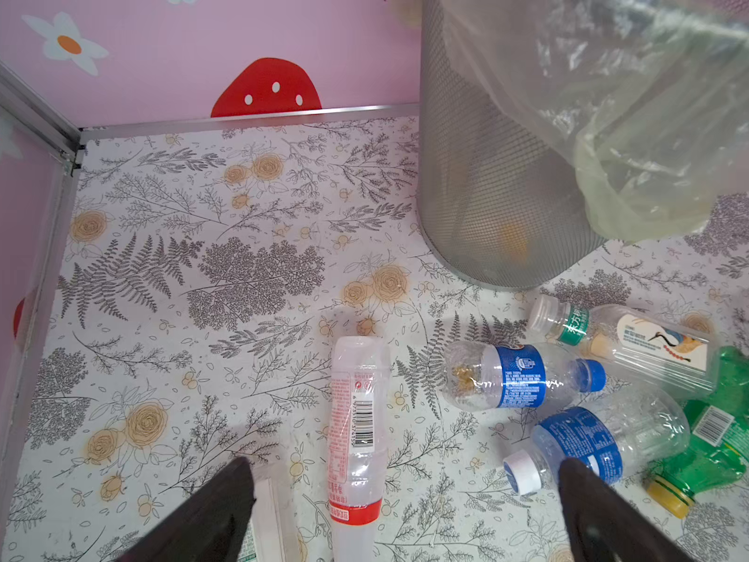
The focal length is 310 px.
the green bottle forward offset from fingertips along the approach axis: 14 cm
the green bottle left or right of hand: right
